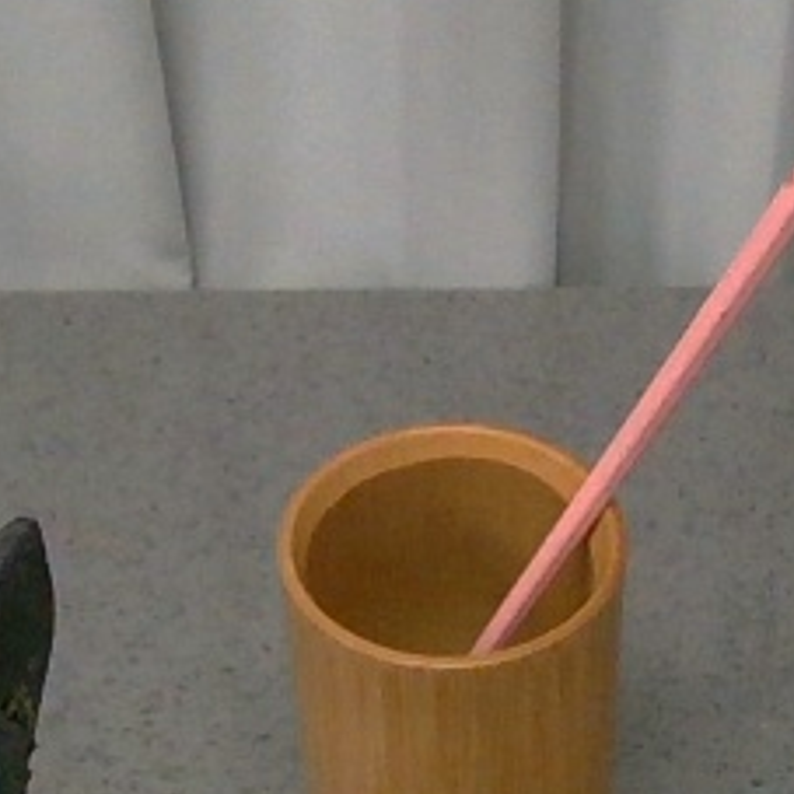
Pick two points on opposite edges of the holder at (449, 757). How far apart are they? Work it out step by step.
Actual size ≈ 7.2 cm
Edges: (302, 717), (613, 717)
Apparent size = 613 - 302 = 311 px
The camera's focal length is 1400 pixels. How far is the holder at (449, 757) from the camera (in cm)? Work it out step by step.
Depth = focal length * actual size / apparent size = 1400 * 7.2 / 311 = 32.4 cm
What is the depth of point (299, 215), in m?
0.65
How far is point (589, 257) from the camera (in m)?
0.69
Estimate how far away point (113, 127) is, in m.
0.60
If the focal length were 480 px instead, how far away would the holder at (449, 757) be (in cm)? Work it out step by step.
Depth = focal length * actual size / apparent size = 480 * 7.2 / 311 = 11.1 cm
